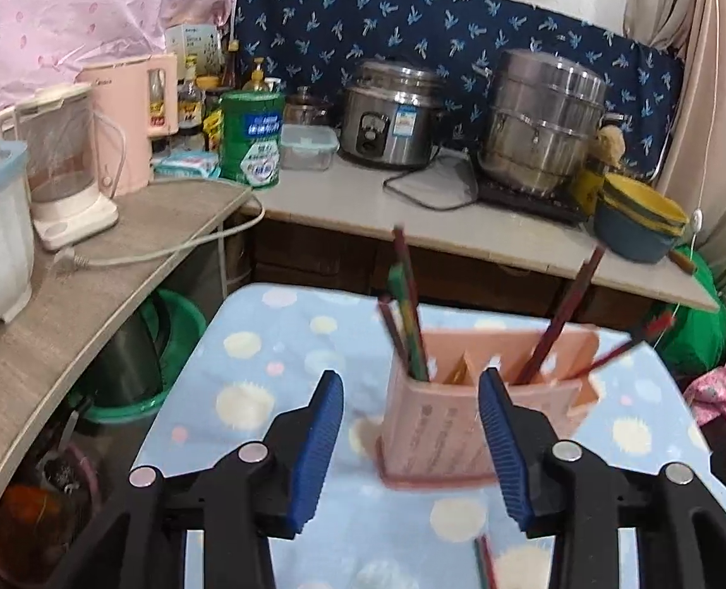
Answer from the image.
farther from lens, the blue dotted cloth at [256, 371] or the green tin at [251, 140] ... green tin
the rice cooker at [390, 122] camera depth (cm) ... 83.6
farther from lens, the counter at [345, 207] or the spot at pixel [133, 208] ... counter at [345, 207]
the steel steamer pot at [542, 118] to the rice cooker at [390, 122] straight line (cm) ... 34.5
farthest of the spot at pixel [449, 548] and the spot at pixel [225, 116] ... spot at pixel [225, 116]
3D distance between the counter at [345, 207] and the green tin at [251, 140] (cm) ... 22.2
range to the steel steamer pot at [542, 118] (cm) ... 69.8
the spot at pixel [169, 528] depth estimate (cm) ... 6.6
